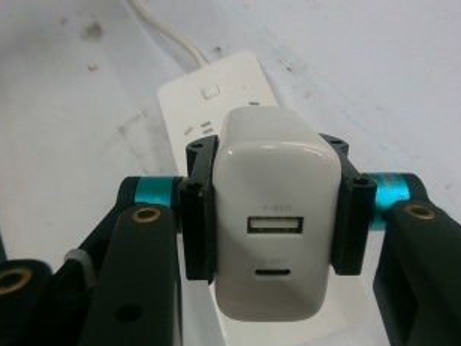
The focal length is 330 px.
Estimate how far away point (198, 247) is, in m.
0.087
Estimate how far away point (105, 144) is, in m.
0.300
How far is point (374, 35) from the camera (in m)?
0.278
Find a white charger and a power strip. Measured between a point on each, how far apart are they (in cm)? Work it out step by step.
White charger: at (276, 177), depth ≈ 8.2 cm
Power strip: at (225, 86), depth ≈ 25.6 cm
Offset across the image ≈ 7.5 cm
Depth offset = 25.6 − 8.2 = 17.4 cm
Total distance = √(offset across the image² + depth offset²) = √(7.5² + 17.4²) = 18.9 cm
